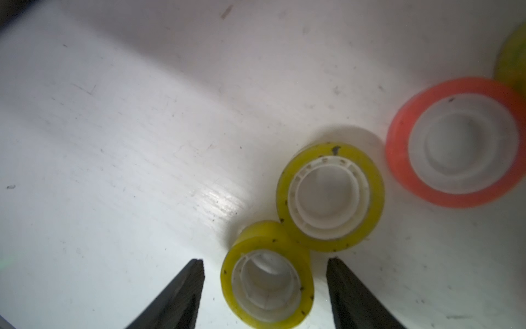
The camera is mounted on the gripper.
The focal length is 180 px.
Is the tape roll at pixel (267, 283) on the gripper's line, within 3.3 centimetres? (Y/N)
Y

